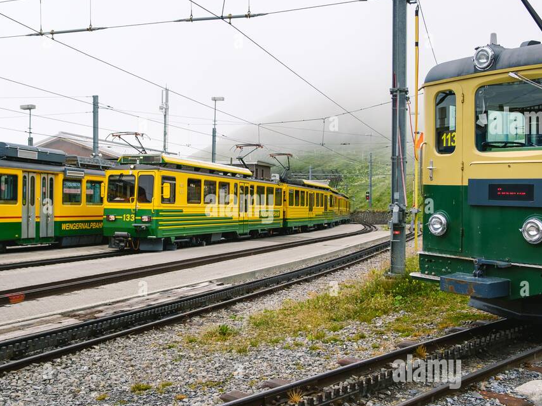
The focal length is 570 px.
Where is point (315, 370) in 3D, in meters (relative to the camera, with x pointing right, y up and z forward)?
(0.50, -1.89, 6.35)

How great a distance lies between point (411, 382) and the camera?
19.5ft

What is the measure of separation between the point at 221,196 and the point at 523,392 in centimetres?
1858

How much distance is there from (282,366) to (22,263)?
1104 centimetres

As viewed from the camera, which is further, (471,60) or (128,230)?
(128,230)

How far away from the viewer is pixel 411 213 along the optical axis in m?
10.5

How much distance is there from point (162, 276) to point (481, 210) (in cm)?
845

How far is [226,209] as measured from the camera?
78.4ft

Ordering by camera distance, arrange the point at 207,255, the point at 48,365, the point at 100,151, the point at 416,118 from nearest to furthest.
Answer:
1. the point at 48,365
2. the point at 416,118
3. the point at 207,255
4. the point at 100,151

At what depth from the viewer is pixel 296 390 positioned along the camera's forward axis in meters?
5.36

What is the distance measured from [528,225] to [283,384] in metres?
3.29

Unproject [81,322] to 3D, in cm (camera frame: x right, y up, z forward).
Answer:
(-274, -173, 807)

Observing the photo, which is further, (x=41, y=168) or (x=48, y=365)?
(x=41, y=168)

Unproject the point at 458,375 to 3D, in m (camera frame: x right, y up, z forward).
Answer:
(1.99, -1.83, 6.08)

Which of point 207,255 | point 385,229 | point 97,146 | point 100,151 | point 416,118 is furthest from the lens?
point 100,151

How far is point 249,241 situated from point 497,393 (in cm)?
1997

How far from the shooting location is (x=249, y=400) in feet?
16.5

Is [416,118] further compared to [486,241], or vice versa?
[416,118]

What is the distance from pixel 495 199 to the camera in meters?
6.92

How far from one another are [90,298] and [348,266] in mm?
8471

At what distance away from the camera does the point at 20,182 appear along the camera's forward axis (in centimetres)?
1854

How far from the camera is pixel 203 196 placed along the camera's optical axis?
22.0 meters

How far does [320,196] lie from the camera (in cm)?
3799
